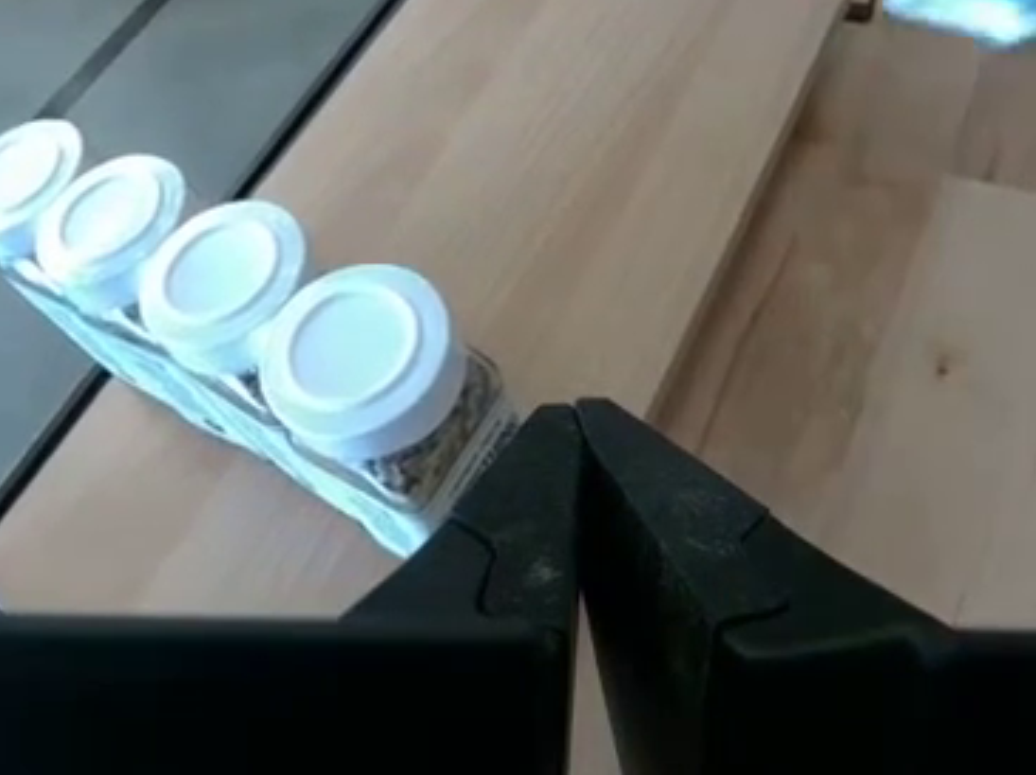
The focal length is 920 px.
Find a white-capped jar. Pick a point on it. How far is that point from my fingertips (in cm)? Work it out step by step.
Where the fingertips would meet: pixel (565, 442), depth ≈ 11.0 cm
White-capped jar: pixel (381, 393), depth ≈ 19.2 cm
Forward = object depth − fingertip depth = 19.2 − 11.0 = 8.2 cm
Right of the fingertips ≈ -3.1 cm
Down from the fingertips ≈ 0.4 cm
Distance = √(forward² + right² + down²) = √(8.2² + (-3.1)² + 0.4²) = 8.8 cm
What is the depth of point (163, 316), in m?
0.219
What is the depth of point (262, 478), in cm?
31.6
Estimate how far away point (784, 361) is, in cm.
33.9
